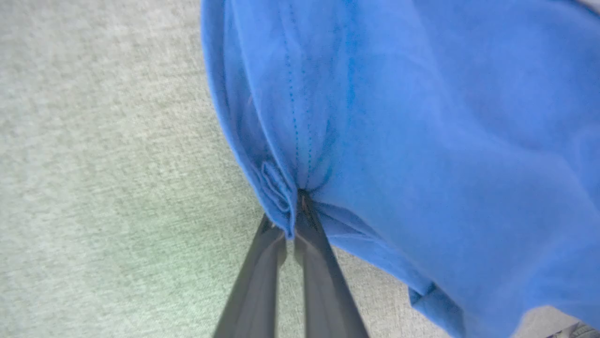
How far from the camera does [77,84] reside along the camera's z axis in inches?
2.86

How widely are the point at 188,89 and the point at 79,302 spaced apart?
0.10 metres

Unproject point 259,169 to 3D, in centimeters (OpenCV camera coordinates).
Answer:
(-1.3, 0.2, 8.3)

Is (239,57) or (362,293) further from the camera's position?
(362,293)

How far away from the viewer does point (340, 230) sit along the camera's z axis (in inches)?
3.67

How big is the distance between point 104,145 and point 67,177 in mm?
18

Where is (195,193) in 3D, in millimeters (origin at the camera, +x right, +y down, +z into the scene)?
(-36, 10, 82)

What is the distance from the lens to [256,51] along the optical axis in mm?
71

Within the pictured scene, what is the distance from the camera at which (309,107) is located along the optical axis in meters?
0.08

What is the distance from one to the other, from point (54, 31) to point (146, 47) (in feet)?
0.10

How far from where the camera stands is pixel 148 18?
7.1 centimetres

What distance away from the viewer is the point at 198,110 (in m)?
0.08

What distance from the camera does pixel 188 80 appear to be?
0.246 feet

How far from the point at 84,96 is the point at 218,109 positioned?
4.5 centimetres

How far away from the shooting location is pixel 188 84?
0.07 metres

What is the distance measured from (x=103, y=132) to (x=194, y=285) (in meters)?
0.07

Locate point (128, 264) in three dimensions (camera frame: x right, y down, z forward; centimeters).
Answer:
(-6.4, 3.8, 8.6)

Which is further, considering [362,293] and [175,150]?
[362,293]

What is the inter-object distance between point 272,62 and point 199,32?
2.5 centimetres

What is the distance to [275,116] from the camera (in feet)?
0.25
